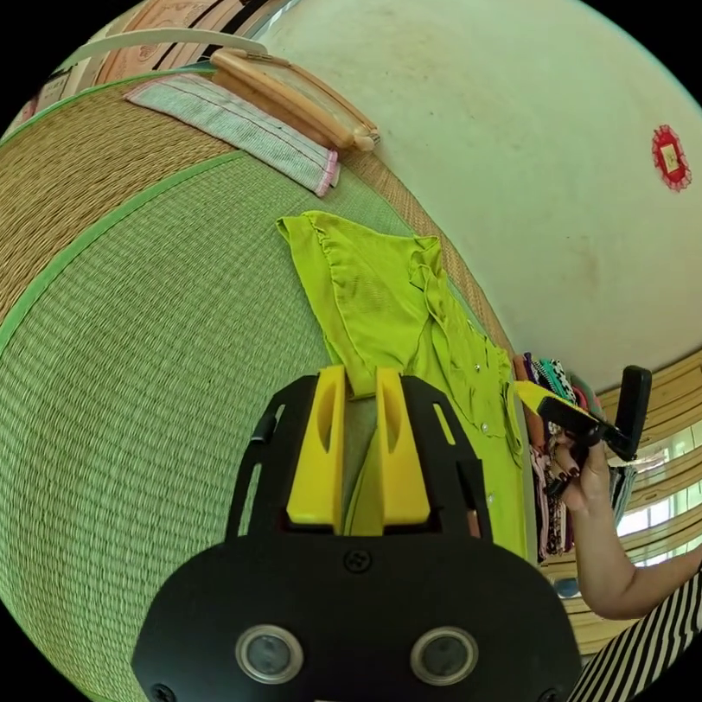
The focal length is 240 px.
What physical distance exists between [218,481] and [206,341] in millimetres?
108

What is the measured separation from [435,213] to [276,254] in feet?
3.07

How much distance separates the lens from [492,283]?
3.698 feet

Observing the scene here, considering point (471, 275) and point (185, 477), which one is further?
point (471, 275)

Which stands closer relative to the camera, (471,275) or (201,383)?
(201,383)

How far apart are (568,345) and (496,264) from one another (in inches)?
35.45

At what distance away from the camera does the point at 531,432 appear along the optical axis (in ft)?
3.36

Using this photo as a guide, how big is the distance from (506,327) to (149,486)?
64.94 inches

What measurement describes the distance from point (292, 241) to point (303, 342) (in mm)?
136

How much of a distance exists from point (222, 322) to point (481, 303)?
1.14m

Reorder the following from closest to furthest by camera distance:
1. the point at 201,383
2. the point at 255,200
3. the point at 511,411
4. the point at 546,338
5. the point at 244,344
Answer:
the point at 201,383 < the point at 244,344 < the point at 255,200 < the point at 511,411 < the point at 546,338

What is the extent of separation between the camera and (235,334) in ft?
0.67

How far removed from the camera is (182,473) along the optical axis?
12.9 cm

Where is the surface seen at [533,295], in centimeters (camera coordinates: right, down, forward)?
(100.0, -33.2, 110.1)

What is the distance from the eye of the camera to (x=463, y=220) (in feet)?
3.04

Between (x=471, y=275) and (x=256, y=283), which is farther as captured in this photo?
(x=471, y=275)

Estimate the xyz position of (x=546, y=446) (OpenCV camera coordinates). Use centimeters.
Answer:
(106.0, 48.7, 98.2)

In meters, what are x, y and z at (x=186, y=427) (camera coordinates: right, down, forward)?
(-0.118, 0.051, 0.144)

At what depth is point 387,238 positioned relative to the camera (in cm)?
50.7

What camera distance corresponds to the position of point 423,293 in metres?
0.51

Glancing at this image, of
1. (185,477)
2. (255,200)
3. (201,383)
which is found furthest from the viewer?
(255,200)

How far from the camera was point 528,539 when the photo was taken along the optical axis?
24.17 inches

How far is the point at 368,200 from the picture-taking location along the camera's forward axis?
0.55 m
